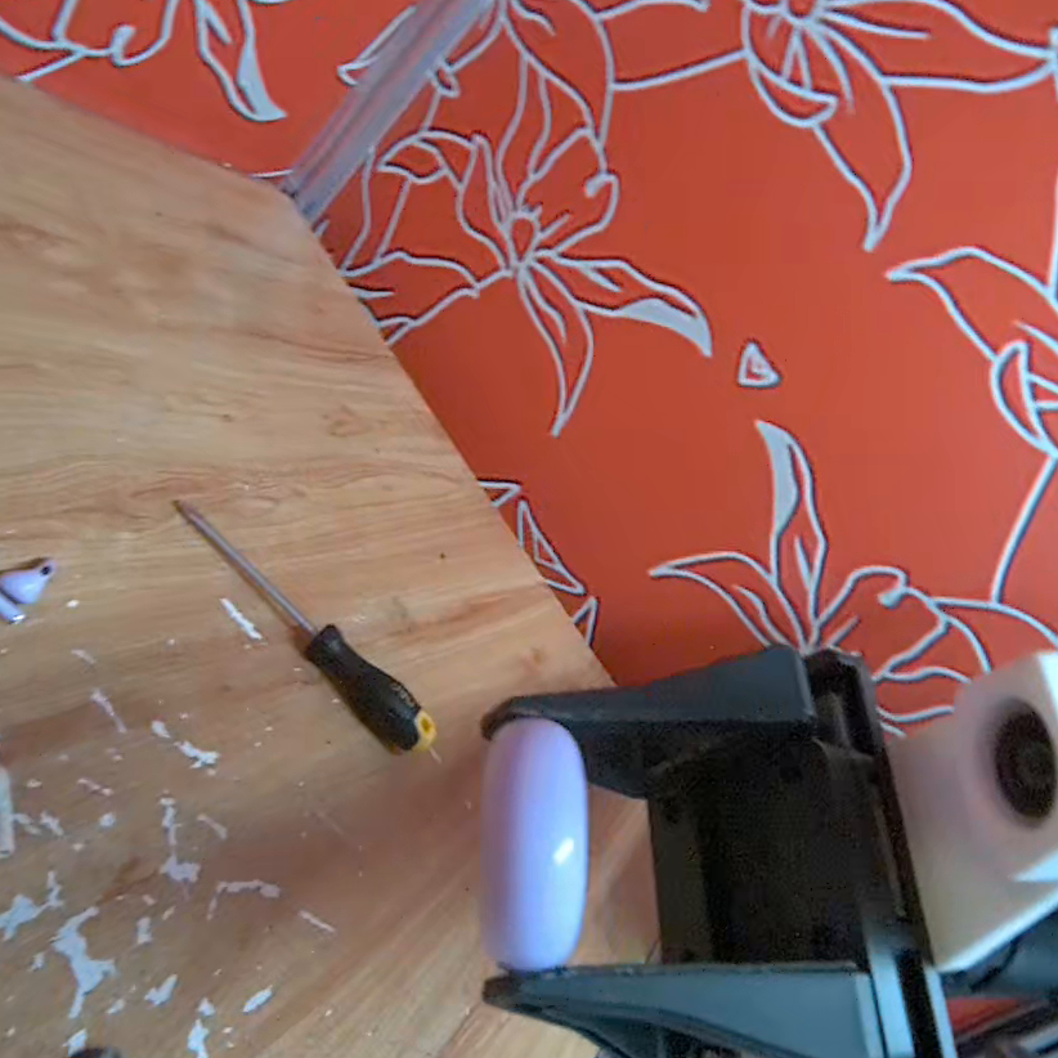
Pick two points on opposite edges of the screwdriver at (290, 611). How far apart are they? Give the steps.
Real size ≈ 19.0 cm
Edges: (179, 500), (426, 748)
Apparent size = √((426 − 179)² + (748 − 500)²) = 350 px
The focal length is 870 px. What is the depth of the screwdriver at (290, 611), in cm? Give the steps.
Distance = focal length × real size / apparent size = 870 × 19.0 / 350 = 47.2 cm
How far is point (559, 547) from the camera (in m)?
0.885
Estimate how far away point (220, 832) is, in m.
0.382
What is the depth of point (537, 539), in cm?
89.3
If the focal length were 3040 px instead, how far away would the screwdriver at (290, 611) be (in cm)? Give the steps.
Distance = focal length × real size / apparent size = 3040 × 19.0 / 350 = 165.0 cm
